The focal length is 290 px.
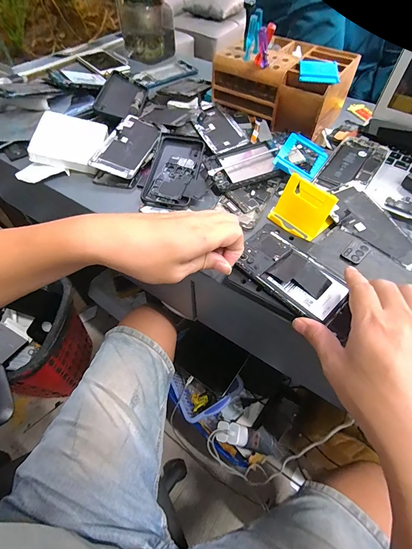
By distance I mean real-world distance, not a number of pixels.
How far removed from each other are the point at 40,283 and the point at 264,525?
17.97 inches

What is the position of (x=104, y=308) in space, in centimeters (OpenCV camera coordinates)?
(-40.5, 13.7, 115.1)

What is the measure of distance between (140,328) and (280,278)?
1.048 ft

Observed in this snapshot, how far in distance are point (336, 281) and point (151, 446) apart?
1.292 ft

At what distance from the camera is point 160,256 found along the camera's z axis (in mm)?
275

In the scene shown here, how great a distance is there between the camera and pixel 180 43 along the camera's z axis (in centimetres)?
188.2

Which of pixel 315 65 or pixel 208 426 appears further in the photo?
pixel 208 426

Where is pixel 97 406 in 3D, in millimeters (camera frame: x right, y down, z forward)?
(-171, 206, 454)

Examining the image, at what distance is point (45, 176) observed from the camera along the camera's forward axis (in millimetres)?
461

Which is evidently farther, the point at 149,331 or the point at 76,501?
the point at 149,331

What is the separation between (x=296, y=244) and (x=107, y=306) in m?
0.948

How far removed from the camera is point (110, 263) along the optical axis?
27.5cm

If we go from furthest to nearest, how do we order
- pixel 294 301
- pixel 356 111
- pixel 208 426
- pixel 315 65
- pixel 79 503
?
pixel 208 426, pixel 356 111, pixel 315 65, pixel 79 503, pixel 294 301

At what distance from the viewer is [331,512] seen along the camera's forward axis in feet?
1.275

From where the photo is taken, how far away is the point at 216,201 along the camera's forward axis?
433 mm

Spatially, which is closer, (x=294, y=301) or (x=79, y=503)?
(x=294, y=301)

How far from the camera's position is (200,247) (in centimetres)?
27.8

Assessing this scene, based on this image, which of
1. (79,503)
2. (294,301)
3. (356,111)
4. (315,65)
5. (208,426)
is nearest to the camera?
(294,301)

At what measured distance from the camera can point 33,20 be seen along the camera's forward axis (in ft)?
2.250

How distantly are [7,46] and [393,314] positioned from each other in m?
0.922

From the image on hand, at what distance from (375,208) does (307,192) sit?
107 mm

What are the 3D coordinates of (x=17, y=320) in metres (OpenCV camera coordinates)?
(-0.487, 0.120, 0.748)

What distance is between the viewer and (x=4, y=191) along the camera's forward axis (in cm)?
116.1
